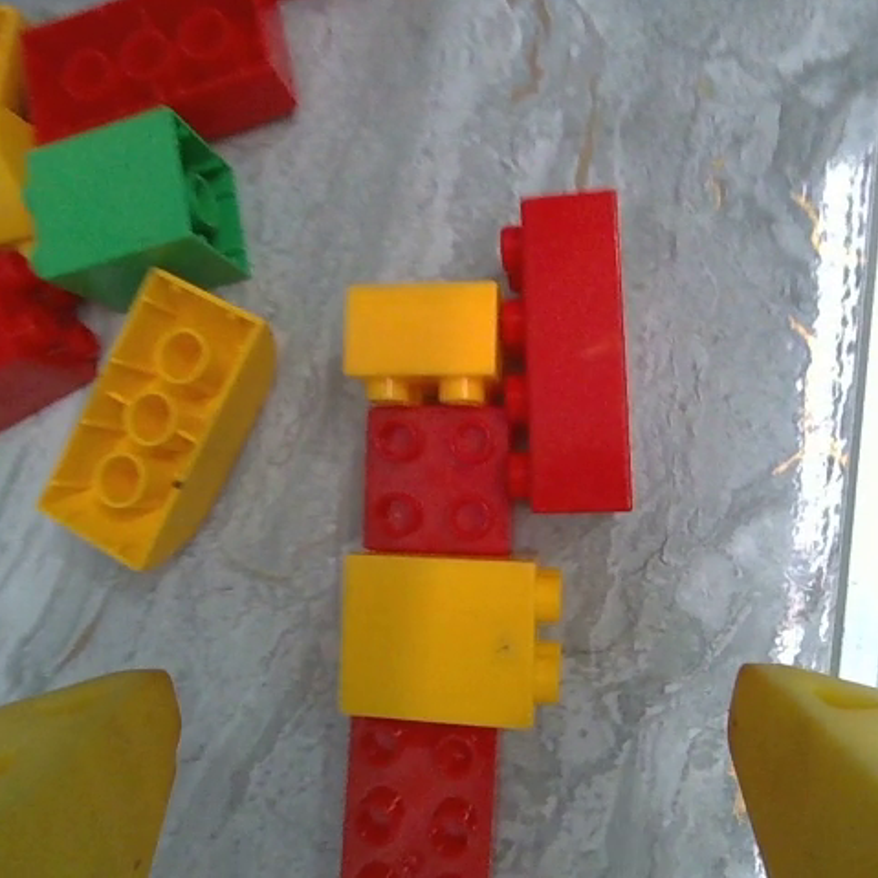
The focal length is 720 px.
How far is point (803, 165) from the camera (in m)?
0.165
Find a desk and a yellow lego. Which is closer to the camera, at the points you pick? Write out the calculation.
Desk: pixel (706, 274), depth: about 16.7 cm
Yellow lego: pixel (448, 640), depth: about 14.0 cm
Comparison: 14.0 < 16.7
Closer: yellow lego
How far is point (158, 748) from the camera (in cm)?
8.9
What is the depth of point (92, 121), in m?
0.177
